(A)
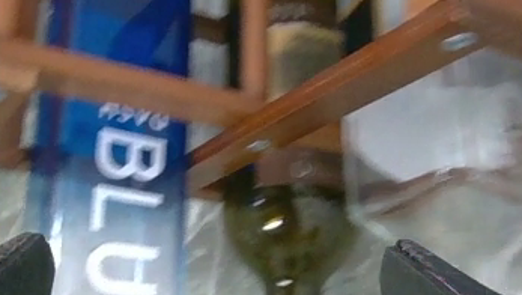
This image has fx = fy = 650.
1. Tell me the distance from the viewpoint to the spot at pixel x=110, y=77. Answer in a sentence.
The depth is 9.5 in.
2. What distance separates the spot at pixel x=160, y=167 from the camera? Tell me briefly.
Somewhere near 11.6 in.
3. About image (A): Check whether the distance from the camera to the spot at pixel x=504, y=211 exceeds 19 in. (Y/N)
N
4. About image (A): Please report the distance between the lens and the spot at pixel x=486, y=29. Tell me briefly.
7.9 in.
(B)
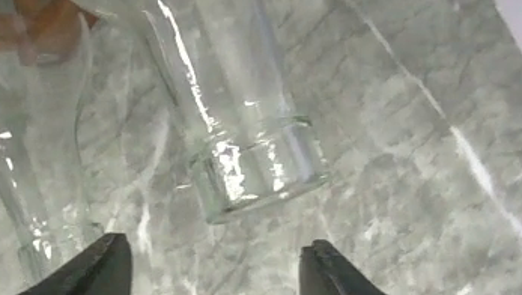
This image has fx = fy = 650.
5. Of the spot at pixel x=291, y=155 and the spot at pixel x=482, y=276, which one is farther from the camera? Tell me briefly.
Looks like the spot at pixel x=482, y=276.
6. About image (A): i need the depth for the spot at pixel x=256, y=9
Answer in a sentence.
The spot at pixel x=256, y=9 sits about 11.5 in away.
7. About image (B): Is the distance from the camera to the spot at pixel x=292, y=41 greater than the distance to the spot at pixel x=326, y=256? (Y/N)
Y
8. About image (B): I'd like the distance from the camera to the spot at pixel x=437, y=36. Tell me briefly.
About 11.2 in from the camera.
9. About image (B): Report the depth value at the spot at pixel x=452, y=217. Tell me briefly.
10.7 in or so.
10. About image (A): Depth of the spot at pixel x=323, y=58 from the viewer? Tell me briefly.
Maybe 13.2 in.
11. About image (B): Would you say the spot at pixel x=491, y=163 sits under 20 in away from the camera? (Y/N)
Y
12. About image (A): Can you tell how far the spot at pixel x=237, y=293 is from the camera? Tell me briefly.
Approximately 16.2 in.
